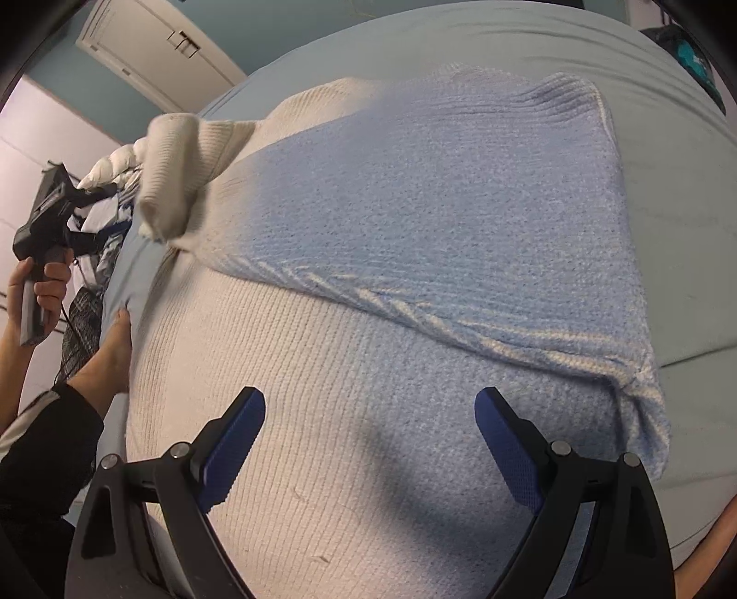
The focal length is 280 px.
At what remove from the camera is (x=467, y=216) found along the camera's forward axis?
0.17 m

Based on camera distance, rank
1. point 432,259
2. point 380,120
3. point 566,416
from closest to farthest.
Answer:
point 566,416, point 432,259, point 380,120

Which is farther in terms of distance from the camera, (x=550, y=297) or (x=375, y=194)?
(x=375, y=194)

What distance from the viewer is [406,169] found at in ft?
0.67

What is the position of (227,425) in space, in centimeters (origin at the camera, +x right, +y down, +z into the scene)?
(-4.7, 3.8, 8.0)

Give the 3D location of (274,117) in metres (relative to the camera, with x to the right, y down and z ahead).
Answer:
(-0.141, -0.294, 0.333)

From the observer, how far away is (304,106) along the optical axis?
0.31 metres

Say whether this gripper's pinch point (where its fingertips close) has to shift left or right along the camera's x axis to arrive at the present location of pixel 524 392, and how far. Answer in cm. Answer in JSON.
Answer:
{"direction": "right", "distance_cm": 8.4}

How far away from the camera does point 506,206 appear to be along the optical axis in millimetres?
160

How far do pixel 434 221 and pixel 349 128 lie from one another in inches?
6.47

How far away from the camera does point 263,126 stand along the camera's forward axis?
0.34 metres

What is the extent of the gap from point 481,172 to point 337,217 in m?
0.12

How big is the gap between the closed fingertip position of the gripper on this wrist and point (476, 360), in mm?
64

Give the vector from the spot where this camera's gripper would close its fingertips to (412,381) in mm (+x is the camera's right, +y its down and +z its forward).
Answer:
(25, 4, 32)

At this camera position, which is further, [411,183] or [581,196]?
[411,183]

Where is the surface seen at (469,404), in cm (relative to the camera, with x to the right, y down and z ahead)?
(5.6, 5.1, 14.4)

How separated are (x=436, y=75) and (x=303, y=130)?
0.18 meters

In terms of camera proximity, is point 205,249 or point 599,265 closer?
point 599,265

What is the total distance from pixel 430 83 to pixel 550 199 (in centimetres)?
21.0

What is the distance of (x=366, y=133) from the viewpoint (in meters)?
0.24

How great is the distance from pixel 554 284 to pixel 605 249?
4.4 cm

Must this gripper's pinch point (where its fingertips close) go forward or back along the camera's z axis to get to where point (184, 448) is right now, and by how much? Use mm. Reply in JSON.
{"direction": "back", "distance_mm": 63}

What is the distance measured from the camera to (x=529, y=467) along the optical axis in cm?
6.2

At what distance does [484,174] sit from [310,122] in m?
0.24

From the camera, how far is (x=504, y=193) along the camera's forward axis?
0.537 ft

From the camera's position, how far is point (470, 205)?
173mm

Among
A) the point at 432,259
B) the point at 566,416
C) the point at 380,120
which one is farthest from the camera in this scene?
the point at 380,120
